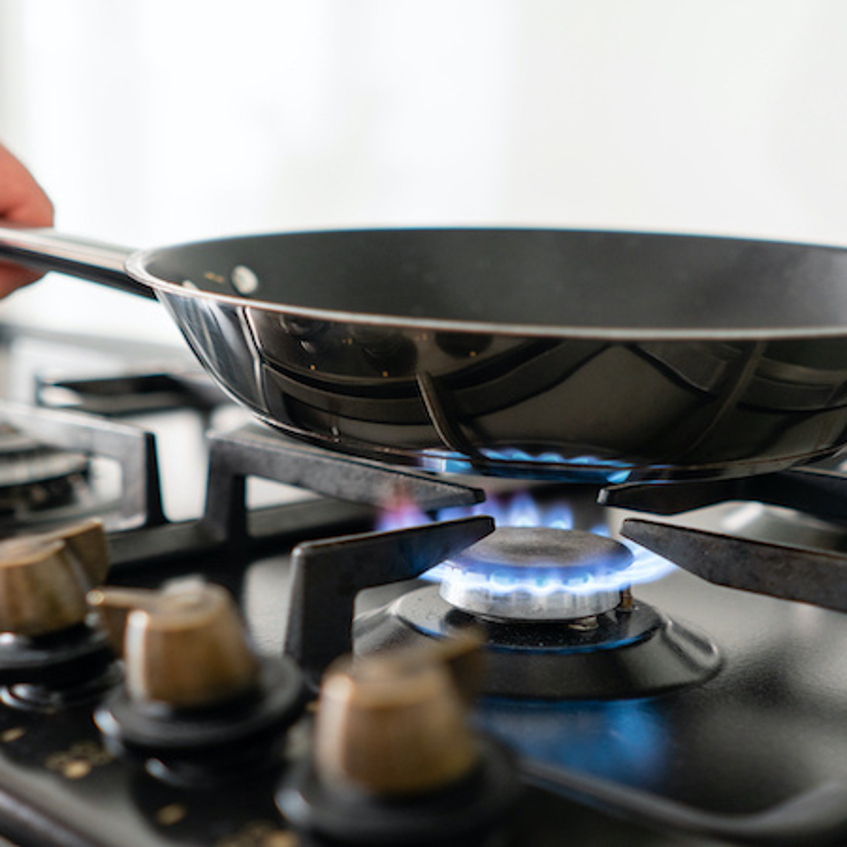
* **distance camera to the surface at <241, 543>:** 547 millimeters.
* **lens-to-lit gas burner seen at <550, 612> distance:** 438 millimeters.
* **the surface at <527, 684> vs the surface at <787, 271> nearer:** The surface at <527, 684>.
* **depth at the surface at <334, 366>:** 391 millimeters.
